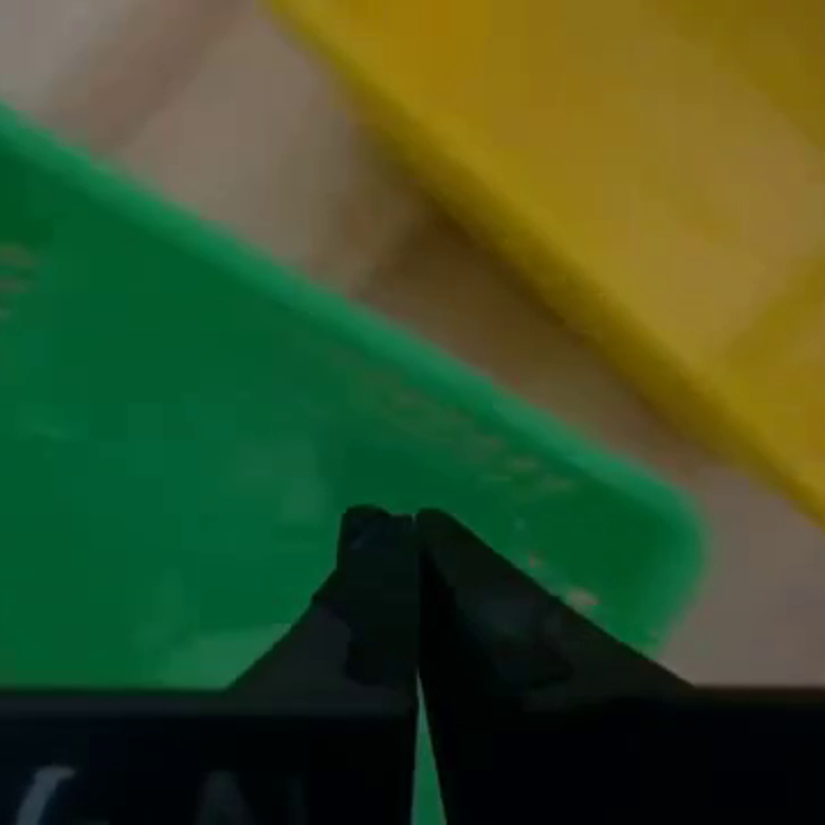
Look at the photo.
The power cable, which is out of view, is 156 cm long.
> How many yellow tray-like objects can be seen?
Just one
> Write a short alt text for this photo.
A dark gripper hovers over a green tray-like object beside a yellow one on a wooden-looking surface.
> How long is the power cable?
156 cm
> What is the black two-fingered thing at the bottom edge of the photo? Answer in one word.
Gripper
> The yellow basket at (713, 209): offset from the fingertips, in the hand frame?
7.2 cm to the right; 4.3 cm up; 7.8 cm forward.
